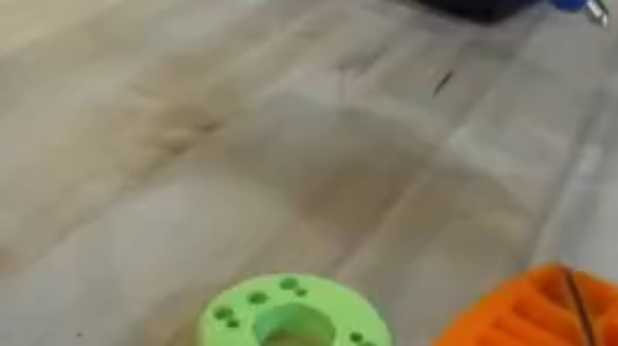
how far away is the spot at pixel <127, 17> from the camera in this shot
A) 120.6 cm
B) 72.6 cm
B
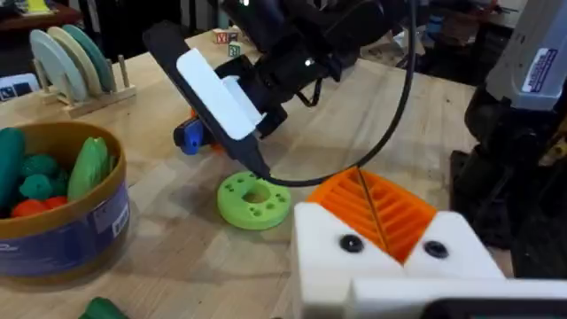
how far away is the spot at pixel <190, 155> from the camera in this shot
A) 46.6 cm
B) 167.4 cm
C) 317.4 cm
D) 88.3 cm
A
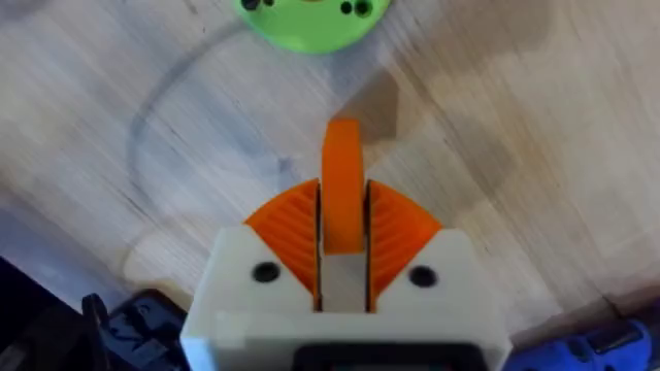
how far away is the spot at pixel <388, 174> from the camera in this shot
A) 50.7 cm
B) 36.0 cm
C) 25.6 cm
C
